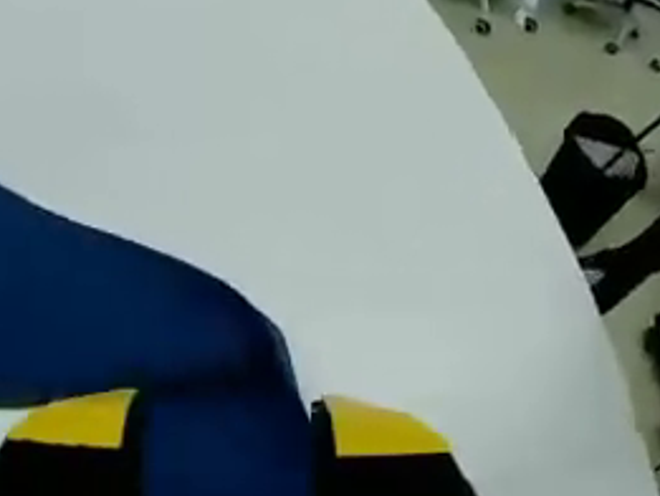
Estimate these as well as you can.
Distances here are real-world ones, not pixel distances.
The straight-line distance between the point at (x=625, y=115) and the point at (x=345, y=163) is 212.7 cm.
The point at (x=625, y=115) has a depth from the camera of 193.6 cm.
A straight line from the point at (x=522, y=117) to the point at (x=201, y=145) would be 165.5 cm long.
The point at (x=89, y=297) lies at roughly 18.5 cm from the camera.
Along the camera's viewing axis, the point at (x=345, y=163) is 26.9 cm out.
The camera is separated from the point at (x=201, y=145) by 25.1 cm.
The point at (x=522, y=117) has a depth from the camera of 169.4 cm.
Taking depth into account, the point at (x=403, y=41) and the point at (x=183, y=137) are 18.8 cm apart.
